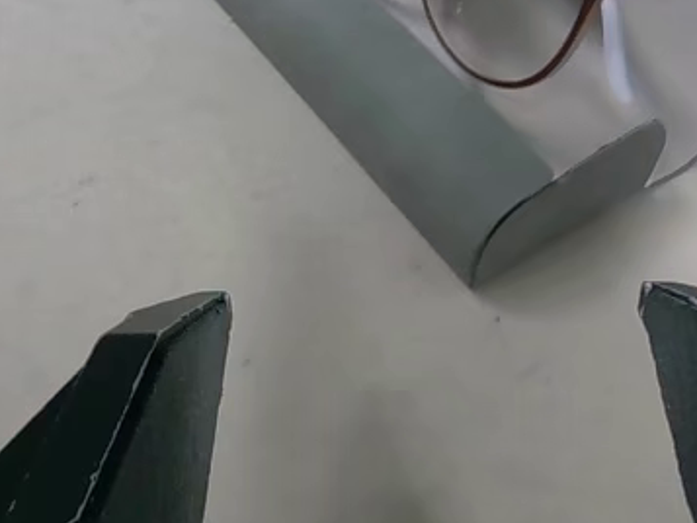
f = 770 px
What's the distance between the surface at column 77, row 254 and the surface at column 432, row 287, in cm? Digits only.
=> 7.3
Estimate how far from the lens the surface at column 389, row 32 is. In cm, please. Digits only.
=> 15.9
How far is the surface at column 395, row 59 from the surface at column 545, row 164, in cm? Digits only.
=> 3.9
Checking: how far is the surface at column 545, row 164 from my camera right now, in cm? Digits only.
=> 13.9
the depth at the surface at column 77, row 254, in cm? Digits only.
=> 15.6
What's the distance from my viewpoint to the surface at column 67, row 520, in cm? Digits only.
=> 6.1
Judging by depth only, is the surface at column 432, row 287 nearer to the viewer than the surface at column 506, row 520? Yes or no?
=> No.
does the camera sit more than 40 centimetres from the surface at column 395, row 59
Yes or no?
=> No.
